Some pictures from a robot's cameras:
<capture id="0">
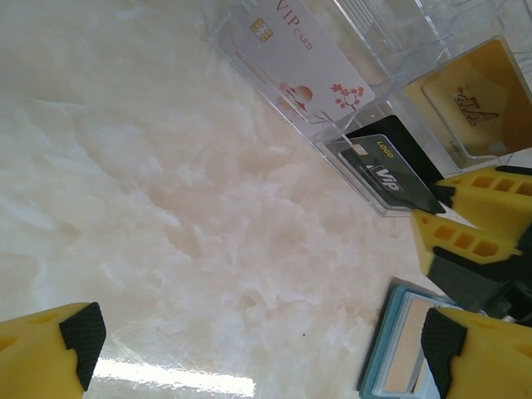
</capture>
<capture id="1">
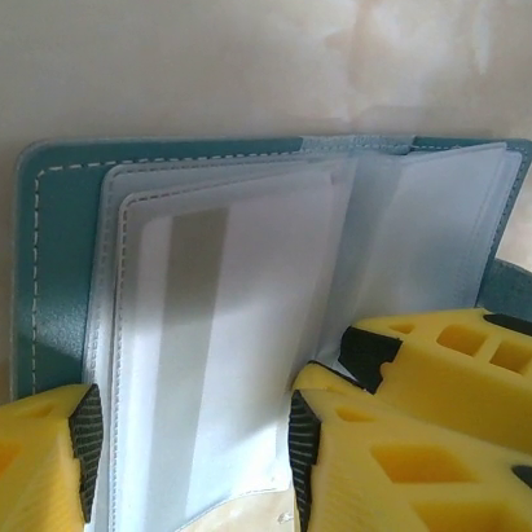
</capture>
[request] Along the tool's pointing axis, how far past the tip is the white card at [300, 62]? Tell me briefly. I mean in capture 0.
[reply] Roughly 6 in ahead of the tips.
